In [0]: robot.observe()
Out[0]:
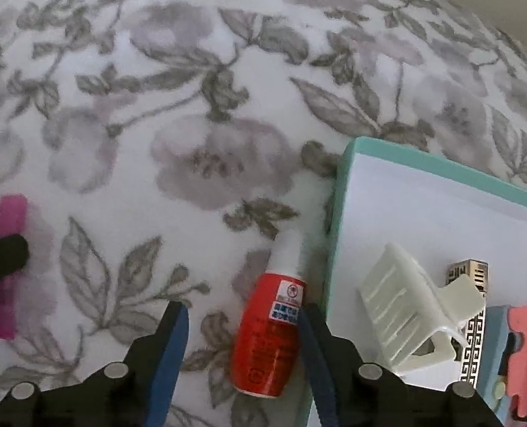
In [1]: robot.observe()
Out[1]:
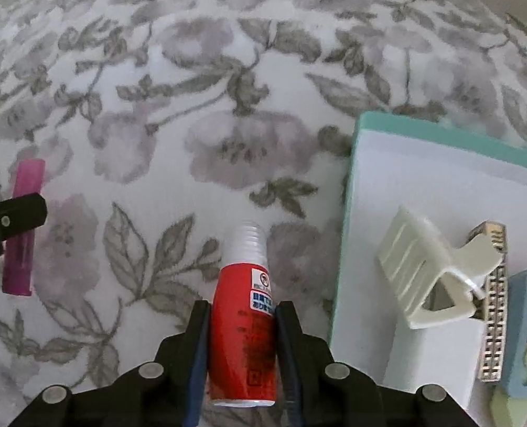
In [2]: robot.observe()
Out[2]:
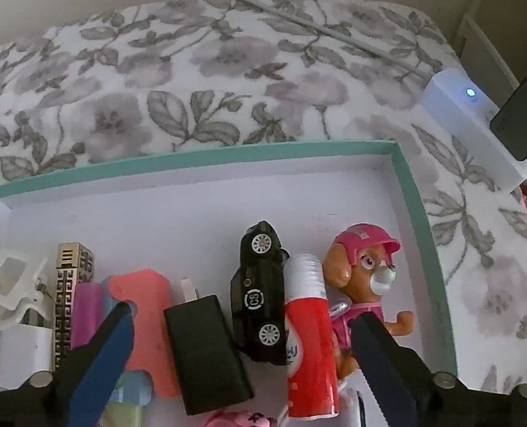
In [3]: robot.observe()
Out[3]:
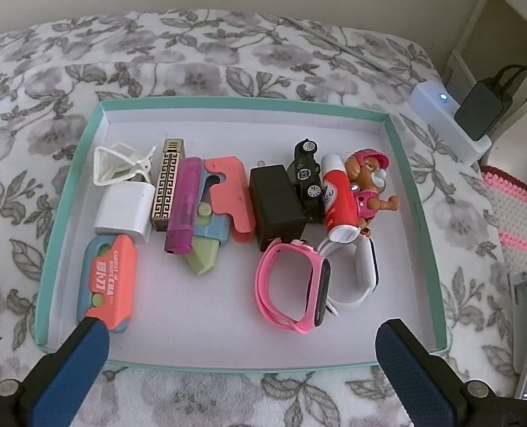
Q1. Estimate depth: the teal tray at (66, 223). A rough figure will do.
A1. 23 cm

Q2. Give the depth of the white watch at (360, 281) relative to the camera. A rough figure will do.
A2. 22 cm

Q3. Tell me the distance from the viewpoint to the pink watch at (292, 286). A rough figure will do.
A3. 24 cm

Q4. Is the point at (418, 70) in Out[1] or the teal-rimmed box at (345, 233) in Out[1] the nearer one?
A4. the teal-rimmed box at (345, 233) in Out[1]

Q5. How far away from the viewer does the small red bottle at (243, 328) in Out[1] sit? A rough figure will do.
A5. 11 cm

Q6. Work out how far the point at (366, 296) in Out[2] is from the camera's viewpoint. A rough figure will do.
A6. 15 cm

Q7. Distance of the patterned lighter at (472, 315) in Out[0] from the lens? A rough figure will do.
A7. 12 cm

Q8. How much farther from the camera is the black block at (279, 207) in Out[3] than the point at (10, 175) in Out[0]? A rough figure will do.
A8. 7 cm

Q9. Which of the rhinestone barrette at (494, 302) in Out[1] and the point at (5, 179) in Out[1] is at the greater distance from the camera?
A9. the point at (5, 179) in Out[1]

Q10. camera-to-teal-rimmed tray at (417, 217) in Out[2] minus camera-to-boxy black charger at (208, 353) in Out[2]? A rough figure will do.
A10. 5 cm

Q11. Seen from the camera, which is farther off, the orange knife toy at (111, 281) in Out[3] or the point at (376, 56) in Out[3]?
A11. the point at (376, 56) in Out[3]

